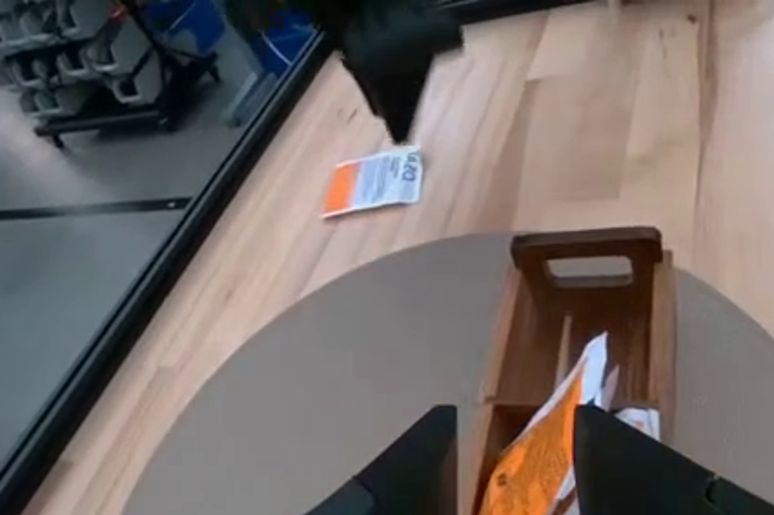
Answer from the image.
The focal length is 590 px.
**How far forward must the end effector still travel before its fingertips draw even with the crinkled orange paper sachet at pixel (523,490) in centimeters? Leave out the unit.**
7.8

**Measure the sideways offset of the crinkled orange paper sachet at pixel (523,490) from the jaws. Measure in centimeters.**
1.0 to the right

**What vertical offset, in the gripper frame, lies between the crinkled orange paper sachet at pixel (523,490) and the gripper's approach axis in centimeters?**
6.6 down

